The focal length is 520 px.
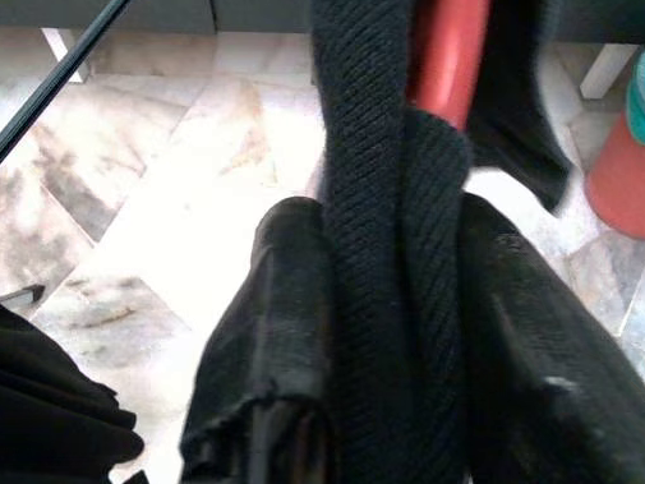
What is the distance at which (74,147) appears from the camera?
3.470 ft

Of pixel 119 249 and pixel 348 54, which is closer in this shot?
pixel 348 54

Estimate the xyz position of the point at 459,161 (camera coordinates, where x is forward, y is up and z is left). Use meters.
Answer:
(0.076, 0.012, -0.020)

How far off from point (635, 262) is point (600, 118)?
0.333 metres

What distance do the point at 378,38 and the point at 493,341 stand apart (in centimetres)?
4.3

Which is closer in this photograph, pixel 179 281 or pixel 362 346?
pixel 362 346

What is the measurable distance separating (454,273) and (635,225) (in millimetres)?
975

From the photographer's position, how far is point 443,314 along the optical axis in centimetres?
6.8

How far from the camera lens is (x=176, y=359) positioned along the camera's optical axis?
848 mm

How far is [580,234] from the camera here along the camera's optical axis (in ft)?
3.154

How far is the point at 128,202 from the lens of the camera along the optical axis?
0.994m

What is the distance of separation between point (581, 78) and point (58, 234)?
1142 mm

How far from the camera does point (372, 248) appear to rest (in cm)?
7.0

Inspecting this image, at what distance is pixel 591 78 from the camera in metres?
1.045

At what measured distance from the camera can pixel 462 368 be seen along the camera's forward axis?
0.218 feet

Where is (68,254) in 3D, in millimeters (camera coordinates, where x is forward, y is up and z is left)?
(934, -24, 474)

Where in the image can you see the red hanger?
[456,18]

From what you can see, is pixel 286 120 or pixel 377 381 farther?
pixel 286 120
